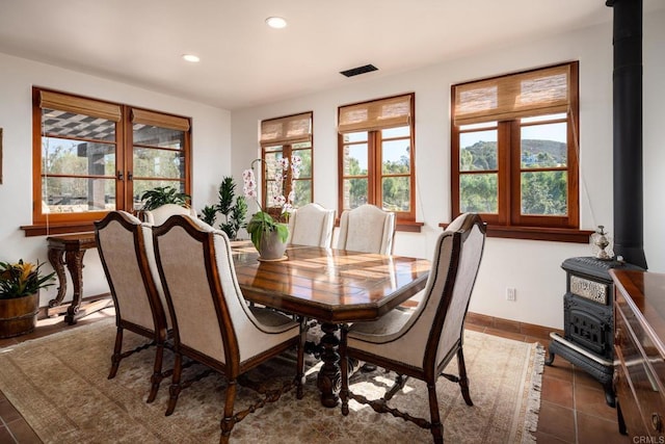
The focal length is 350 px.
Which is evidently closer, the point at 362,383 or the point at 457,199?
the point at 362,383

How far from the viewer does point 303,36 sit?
300 cm

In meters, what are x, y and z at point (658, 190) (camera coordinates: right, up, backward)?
(2.40, 0.23, -2.60)

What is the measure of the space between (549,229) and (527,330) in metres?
0.90

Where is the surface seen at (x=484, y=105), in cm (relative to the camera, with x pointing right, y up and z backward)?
(144, 110, -334)

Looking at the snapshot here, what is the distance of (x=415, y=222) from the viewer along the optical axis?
151 inches

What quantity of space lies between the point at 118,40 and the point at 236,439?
325 centimetres

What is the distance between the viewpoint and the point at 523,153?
3248 millimetres

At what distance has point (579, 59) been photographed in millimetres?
2900

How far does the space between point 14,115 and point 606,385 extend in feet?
17.5

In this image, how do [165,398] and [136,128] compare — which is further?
[136,128]

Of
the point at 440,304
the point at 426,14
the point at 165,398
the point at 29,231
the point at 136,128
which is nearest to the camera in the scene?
the point at 440,304

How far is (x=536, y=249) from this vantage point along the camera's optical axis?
3.13 metres

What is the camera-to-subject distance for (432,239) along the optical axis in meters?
3.71

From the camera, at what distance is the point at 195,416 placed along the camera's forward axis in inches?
74.2

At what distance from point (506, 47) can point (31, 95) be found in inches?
183

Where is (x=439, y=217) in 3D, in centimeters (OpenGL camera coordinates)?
(111, 4, -367)

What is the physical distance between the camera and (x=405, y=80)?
385 cm

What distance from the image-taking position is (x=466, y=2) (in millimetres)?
2486

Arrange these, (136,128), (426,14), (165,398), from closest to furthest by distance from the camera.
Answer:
(165,398) → (426,14) → (136,128)

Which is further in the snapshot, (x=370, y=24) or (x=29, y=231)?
(x=29, y=231)

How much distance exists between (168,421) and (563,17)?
3.79m

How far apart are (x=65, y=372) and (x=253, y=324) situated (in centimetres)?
164
